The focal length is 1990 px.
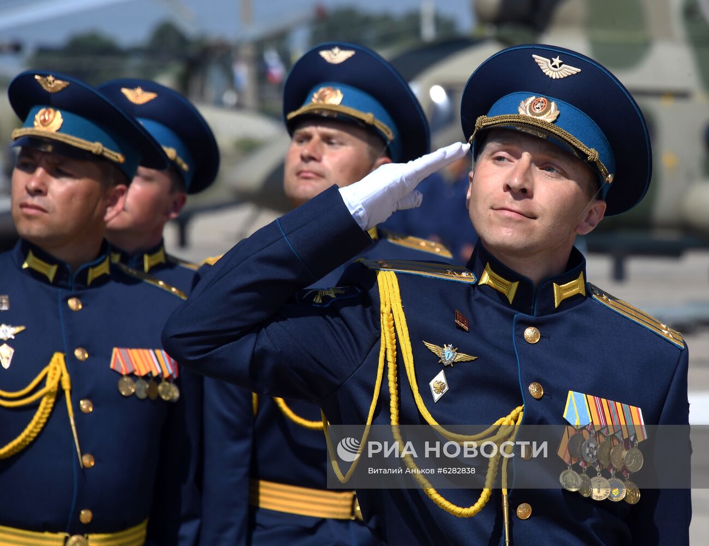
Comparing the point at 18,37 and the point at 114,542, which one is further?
the point at 18,37

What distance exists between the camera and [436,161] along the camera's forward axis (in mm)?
4332

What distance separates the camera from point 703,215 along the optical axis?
1966 centimetres

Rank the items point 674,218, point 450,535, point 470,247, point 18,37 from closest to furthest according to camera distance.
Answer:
point 450,535
point 470,247
point 674,218
point 18,37

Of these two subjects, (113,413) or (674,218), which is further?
(674,218)

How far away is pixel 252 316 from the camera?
3898 mm

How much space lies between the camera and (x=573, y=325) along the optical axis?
4.34 meters

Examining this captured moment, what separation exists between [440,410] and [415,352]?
0.14 meters

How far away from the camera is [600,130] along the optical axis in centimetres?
429

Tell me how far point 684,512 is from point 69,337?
2.01 meters

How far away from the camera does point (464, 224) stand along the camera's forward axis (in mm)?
15547

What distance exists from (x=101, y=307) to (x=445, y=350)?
6.08 feet

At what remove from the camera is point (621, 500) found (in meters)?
4.11

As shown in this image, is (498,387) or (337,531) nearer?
(498,387)

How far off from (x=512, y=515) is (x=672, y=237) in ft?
59.0

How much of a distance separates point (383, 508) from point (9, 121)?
4530 cm

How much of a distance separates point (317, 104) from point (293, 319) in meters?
2.67

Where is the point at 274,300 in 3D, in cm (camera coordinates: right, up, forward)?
(-16, -5, 396)

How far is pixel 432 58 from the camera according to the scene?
21.0 m

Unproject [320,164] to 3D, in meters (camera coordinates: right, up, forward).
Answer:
(-0.11, 0.35, 6.41)

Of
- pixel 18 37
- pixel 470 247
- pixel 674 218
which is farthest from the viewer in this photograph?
pixel 18 37

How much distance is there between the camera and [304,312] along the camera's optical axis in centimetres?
408

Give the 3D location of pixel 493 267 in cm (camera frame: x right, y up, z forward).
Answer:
(30, 1, 435)
